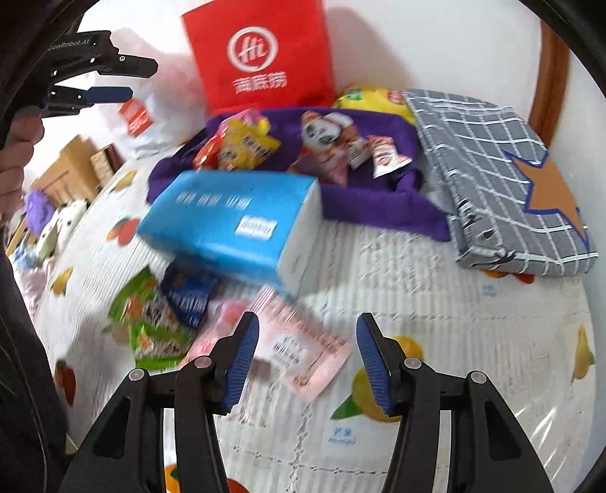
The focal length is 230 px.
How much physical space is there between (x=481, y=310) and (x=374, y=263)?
0.348 feet

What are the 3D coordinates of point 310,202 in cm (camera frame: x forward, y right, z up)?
(17.2, 0.2, 4.1)

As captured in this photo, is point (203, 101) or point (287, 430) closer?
point (287, 430)

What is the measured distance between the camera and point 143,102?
28.7 centimetres

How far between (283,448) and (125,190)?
47.7 cm

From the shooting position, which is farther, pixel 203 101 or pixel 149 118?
pixel 203 101

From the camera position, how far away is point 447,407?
0.196ft

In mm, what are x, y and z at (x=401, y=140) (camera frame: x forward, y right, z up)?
(243, 115, 144)

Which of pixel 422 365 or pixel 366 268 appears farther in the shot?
pixel 366 268

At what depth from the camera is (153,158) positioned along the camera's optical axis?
38.6cm

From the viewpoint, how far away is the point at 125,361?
15.5cm

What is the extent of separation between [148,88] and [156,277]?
1.178 ft

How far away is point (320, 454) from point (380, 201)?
0.201m

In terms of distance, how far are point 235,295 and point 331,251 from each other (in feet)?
0.302

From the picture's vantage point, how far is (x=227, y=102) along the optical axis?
1.127ft

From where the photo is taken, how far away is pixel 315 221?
19.5cm

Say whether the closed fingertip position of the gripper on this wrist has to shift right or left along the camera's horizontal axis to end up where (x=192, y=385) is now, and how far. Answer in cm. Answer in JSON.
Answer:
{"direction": "left", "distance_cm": 3.8}

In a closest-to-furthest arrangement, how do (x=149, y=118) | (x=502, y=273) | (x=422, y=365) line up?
1. (x=422, y=365)
2. (x=502, y=273)
3. (x=149, y=118)

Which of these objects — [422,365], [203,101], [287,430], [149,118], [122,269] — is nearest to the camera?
[422,365]

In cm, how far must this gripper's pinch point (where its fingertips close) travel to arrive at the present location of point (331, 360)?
4.5

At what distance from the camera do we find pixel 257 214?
0.156m

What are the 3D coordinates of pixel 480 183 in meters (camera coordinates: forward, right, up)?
(0.191, 0.186, 0.080)

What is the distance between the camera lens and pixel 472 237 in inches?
6.00

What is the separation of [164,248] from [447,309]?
246 mm

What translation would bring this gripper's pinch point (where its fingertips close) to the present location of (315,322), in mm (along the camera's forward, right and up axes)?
(41, 5, -11)

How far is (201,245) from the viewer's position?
0.153 m

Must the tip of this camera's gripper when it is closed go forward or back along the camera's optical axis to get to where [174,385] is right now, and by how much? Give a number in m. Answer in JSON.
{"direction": "back", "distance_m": 0.065}
